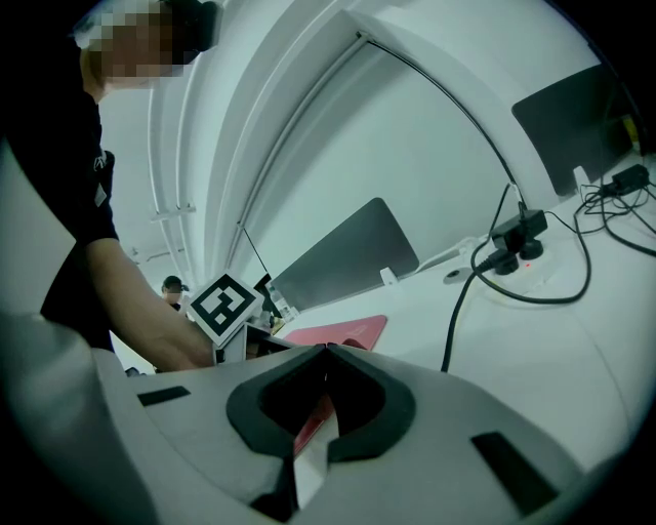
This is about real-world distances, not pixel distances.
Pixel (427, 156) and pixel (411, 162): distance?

A straight line from pixel (427, 156) to pixel (411, 162) would be 70 millimeters long.

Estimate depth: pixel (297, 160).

The camera depth at pixel (297, 160) is 823 millimeters.

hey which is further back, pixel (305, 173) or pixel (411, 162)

Of the two, pixel (305, 173) and pixel (411, 162), the farther is pixel (305, 173).

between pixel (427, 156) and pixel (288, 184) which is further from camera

Comparing pixel (427, 156) with pixel (288, 184), the object at greater depth is pixel (288, 184).

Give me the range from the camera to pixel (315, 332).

Pixel (315, 332) is at a depth of 460 millimeters.

